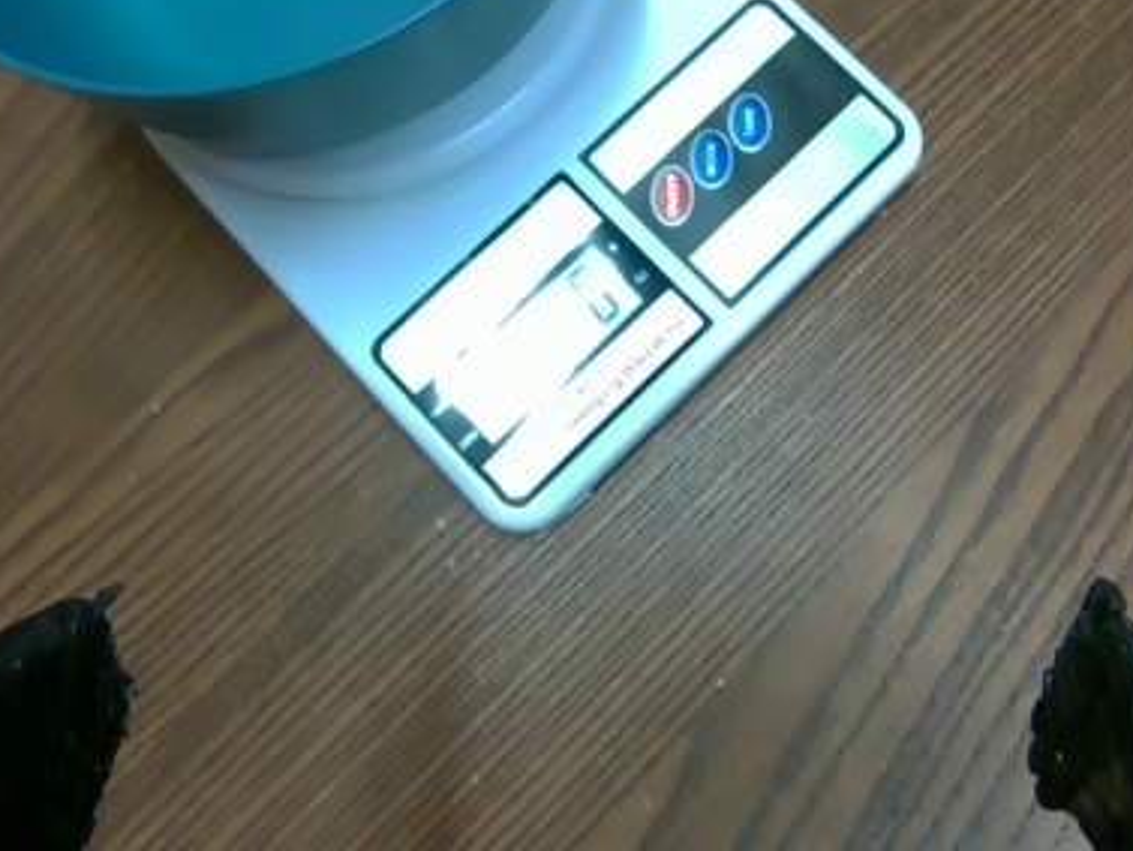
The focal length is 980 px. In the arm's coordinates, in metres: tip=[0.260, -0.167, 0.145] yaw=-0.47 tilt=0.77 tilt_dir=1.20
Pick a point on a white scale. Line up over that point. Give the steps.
White scale: at (533, 254)
Spot straight below the gripper: (657, 638)
Error right in the image ≈ -0.030 m
Error up in the image ≈ 0.094 m
Image right, in the arm's axes = (cos(yaw), sin(yaw)) = (cos(-0.47), sin(-0.47)) = (0.892, -0.453)
Image up, in the arm's axes = (-sin(yaw), cos(yaw)) = (0.453, 0.892)
Move = error right · image right + error up · image up = -0.030 · (0.892, -0.453) + 0.094 · (0.453, 0.892) = (0.016, 0.097) m
New position = tip + move = (0.260, -0.167) + (0.016, 0.097) = (0.276, -0.070) m
Distance to move = √(0.016² + 0.097²) = 0.098 m
Lined up before moving (within 0.02 m)? 0.098 ≥ 0.02, so no
